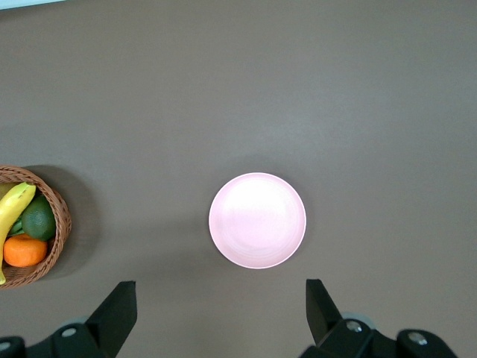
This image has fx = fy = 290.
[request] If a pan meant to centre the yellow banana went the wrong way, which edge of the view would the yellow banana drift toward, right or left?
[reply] Left
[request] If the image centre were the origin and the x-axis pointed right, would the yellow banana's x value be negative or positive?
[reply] Negative
